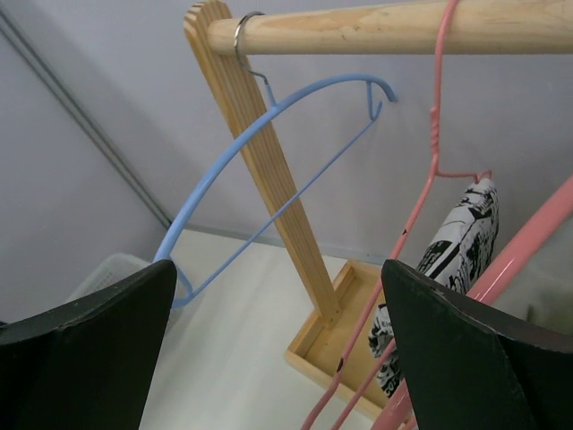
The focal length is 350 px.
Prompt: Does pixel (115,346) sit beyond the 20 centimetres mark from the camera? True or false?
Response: False

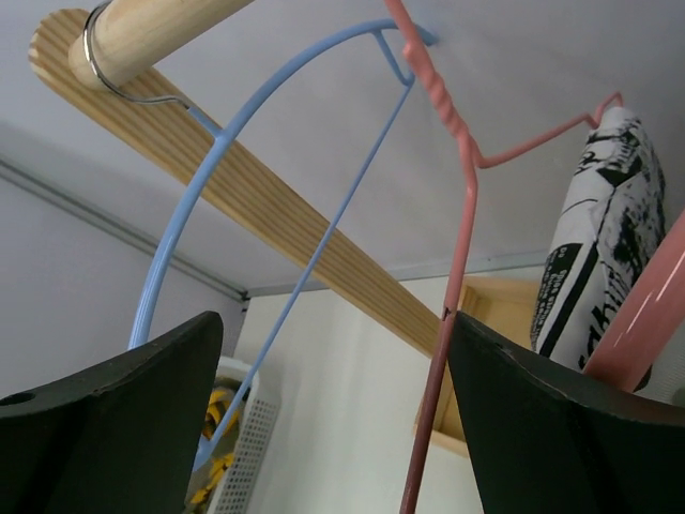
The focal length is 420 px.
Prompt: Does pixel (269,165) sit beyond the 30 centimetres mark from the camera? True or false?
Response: True

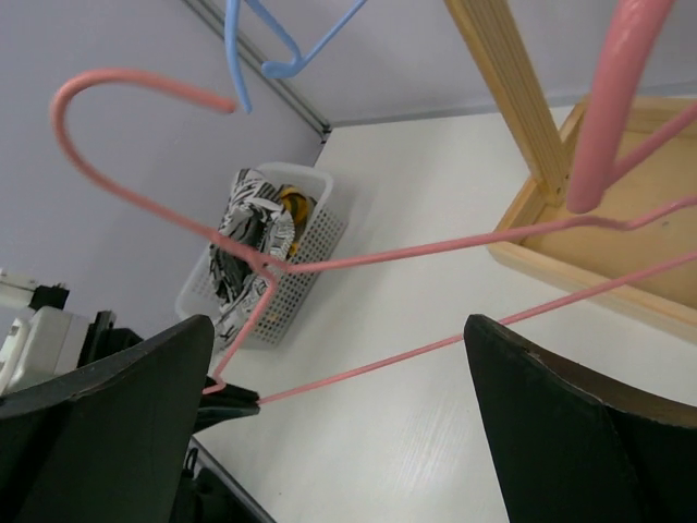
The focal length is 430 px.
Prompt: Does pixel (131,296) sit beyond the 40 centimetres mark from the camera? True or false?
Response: True

